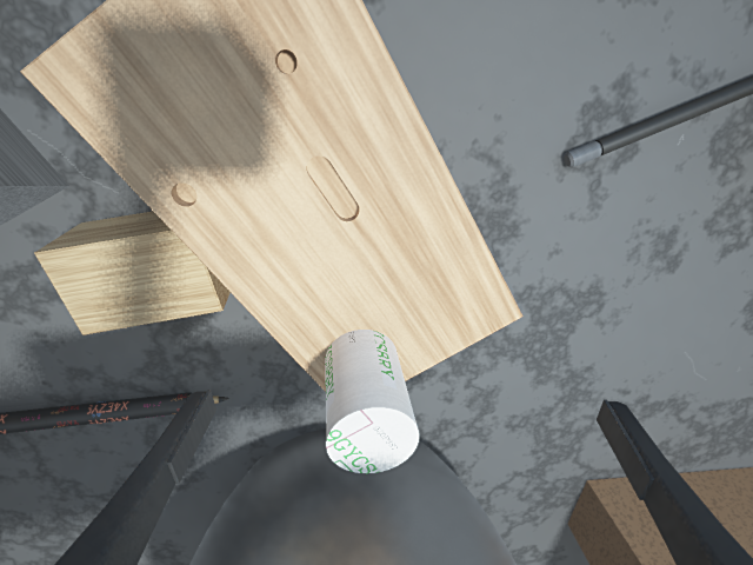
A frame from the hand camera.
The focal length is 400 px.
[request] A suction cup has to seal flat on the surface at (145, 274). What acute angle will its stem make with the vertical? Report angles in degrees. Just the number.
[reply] 0
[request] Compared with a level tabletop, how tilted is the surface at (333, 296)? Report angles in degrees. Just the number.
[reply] 0
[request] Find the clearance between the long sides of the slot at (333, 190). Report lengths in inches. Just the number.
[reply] 0.3
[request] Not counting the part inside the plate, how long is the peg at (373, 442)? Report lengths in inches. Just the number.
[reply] 1.4
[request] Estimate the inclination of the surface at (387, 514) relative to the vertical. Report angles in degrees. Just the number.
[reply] 9
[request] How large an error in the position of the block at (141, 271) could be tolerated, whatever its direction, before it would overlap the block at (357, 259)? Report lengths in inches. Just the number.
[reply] 0.3
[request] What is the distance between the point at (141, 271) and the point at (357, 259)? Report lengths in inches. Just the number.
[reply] 3.2
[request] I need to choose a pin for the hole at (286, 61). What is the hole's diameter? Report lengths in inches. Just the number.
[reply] 0.2
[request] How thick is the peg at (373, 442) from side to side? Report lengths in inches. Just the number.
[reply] 1.0
